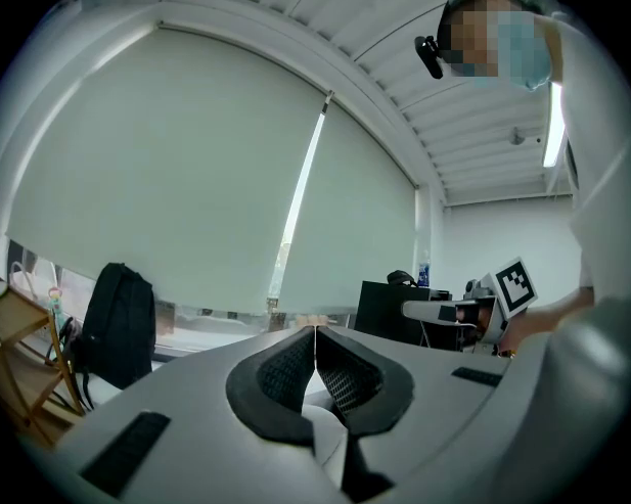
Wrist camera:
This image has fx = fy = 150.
- If I drew a straight line from the surface at (349,178) to the surface at (313,147), how long would it be? [inches]
- 14.6 inches
- If I'm looking through this camera, how far away is the surface at (349,178)? [inches]
- 45.1 inches
- Give me the depth of the surface at (212,257). [inches]
- 25.0 inches
- So how far is the surface at (307,249) from the surface at (220,257)? [inches]
- 18.6 inches
- How much distance separates the camera from the surface at (313,147)? [inches]
- 37.4 inches
